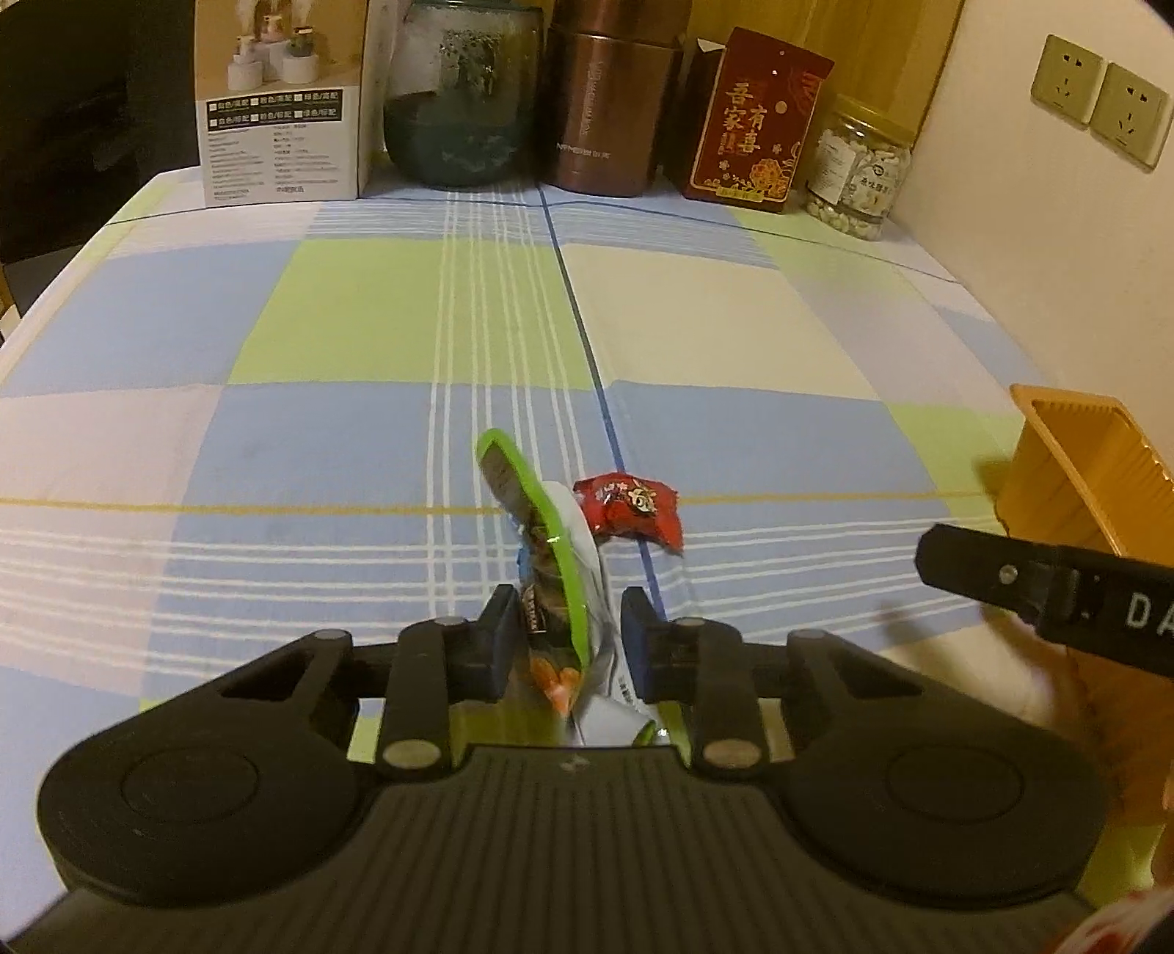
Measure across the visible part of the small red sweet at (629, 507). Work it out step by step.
Real size ≈ 2.1 cm
Edge pixels: (625, 534), (635, 477)
Apparent size = √((635 − 625)² + (534 − 477)²) = 58 px
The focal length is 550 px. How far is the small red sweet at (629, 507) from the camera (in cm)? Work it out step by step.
Depth = focal length × real size / apparent size = 550 × 2.1 / 58 = 19.9 cm
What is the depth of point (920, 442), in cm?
26.8
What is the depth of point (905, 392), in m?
0.299
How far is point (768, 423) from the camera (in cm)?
25.6
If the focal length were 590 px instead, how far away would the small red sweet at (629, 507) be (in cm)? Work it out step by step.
Depth = focal length × real size / apparent size = 590 × 2.1 / 58 = 21.4 cm
